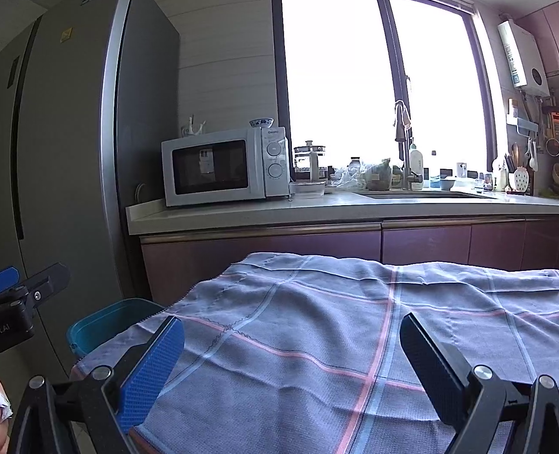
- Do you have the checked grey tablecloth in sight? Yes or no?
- yes
